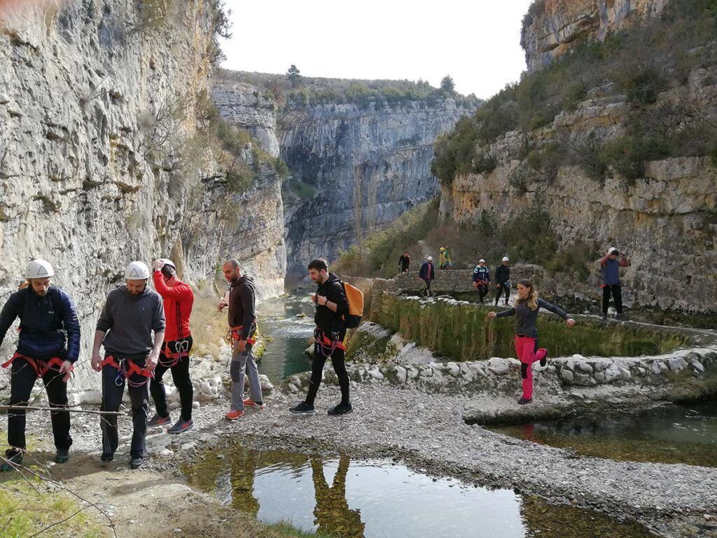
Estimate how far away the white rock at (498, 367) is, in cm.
905.5
